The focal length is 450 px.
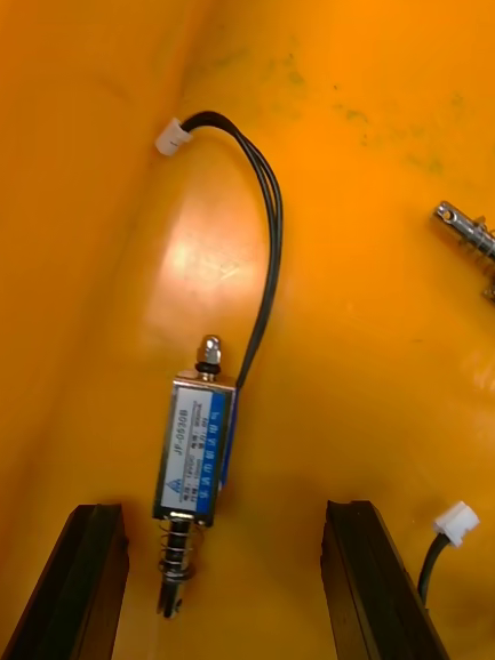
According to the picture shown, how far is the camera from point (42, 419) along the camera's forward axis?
104 millimetres

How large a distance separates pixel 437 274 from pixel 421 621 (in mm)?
76

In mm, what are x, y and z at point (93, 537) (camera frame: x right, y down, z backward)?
(-31, 41, -90)

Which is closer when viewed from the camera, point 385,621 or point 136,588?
point 385,621

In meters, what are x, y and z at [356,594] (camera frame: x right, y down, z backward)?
(0.019, 0.046, -0.080)

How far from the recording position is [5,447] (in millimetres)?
91

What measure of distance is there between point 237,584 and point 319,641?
0.02 m

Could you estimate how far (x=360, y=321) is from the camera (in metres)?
0.11

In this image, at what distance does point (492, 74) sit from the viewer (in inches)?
4.60

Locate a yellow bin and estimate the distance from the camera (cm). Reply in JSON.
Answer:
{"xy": [342, 88], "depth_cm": 11.4}

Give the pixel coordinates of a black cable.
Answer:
[274, 248]

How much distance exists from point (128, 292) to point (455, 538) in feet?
0.29

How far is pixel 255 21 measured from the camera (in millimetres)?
113

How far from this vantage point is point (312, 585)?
11.2cm

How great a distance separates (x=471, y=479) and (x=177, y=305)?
0.278ft

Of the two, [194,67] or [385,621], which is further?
[194,67]

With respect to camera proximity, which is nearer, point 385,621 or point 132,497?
point 385,621

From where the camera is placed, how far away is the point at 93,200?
88mm

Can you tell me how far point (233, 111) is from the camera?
0.11m
